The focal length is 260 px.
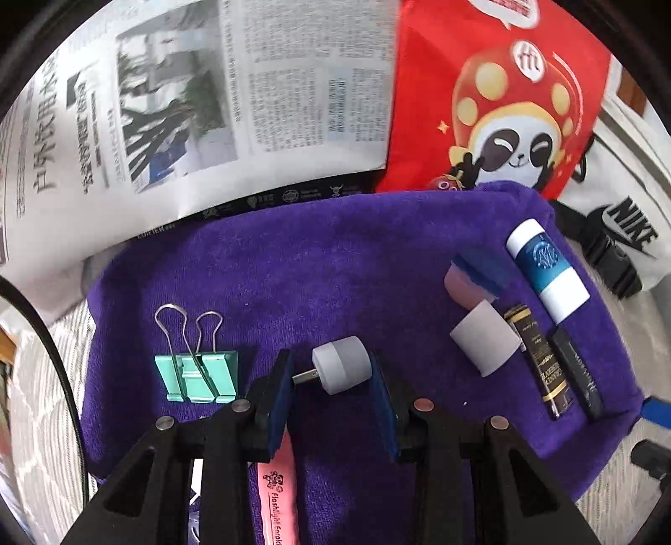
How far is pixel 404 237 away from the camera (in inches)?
6.41

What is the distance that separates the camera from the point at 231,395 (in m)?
0.111

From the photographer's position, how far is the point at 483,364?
0.110 meters

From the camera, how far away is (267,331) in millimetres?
136

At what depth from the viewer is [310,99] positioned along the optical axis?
11.3cm

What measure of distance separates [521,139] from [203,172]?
8.78 inches

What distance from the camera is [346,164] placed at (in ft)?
0.484

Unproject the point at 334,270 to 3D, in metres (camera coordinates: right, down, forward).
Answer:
(0.002, -0.013, 0.157)

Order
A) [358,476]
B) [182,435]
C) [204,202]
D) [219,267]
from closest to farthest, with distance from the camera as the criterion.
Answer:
[182,435] < [358,476] < [204,202] < [219,267]

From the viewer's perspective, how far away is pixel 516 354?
126 mm

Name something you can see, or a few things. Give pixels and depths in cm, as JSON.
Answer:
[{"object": "green binder clip", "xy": [195, 374], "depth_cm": 10.7}, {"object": "purple towel", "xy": [315, 260], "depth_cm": 15.6}, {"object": "blue-capped pink bottle", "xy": [472, 276], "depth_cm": 12.5}, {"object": "pink highlighter", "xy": [277, 499], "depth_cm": 8.1}, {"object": "white tape roll", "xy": [484, 337], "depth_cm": 10.8}, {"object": "grey plug adapter", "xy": [341, 371], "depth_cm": 10.5}]

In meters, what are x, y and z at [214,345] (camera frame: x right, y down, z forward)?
(-0.064, 0.030, 0.129)

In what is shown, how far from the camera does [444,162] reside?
0.153 meters

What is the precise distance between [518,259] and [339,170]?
14.6 cm

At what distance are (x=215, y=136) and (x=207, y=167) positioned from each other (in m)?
0.017

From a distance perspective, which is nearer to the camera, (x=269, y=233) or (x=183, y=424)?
(x=183, y=424)

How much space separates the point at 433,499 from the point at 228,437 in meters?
0.057

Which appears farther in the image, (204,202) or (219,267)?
(219,267)
